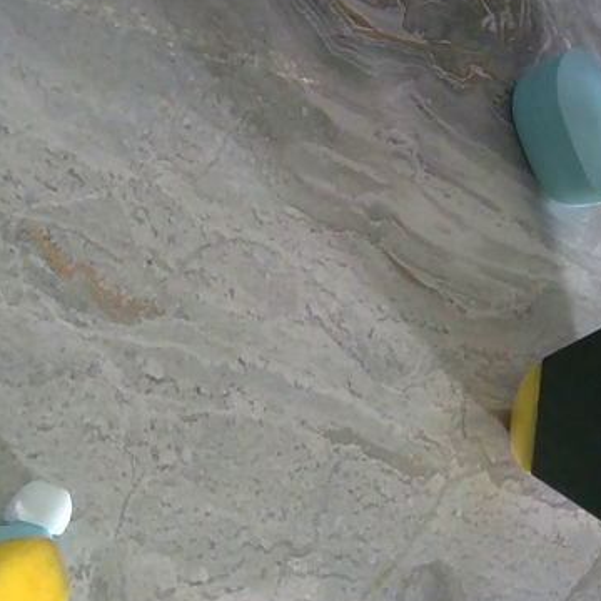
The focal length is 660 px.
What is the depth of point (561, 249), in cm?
26.9
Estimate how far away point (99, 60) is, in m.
0.152
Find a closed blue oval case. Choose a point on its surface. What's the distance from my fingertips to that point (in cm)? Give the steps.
Where the fingertips would meet: at (388, 567), depth ≈ 9.3 cm
Closed blue oval case: at (573, 127), depth ≈ 23.6 cm
Ahead = object depth - fingertip depth = 23.6 - 9.3 = 14.3 cm
Right of the fingertips ≈ 6.9 cm
Down from the fingertips ≈ -10.5 cm
Total distance = √(ahead² + right² + down²) = √(14.3² + 6.9² + (-10.5)²) = 19.0 cm
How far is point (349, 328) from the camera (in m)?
0.195
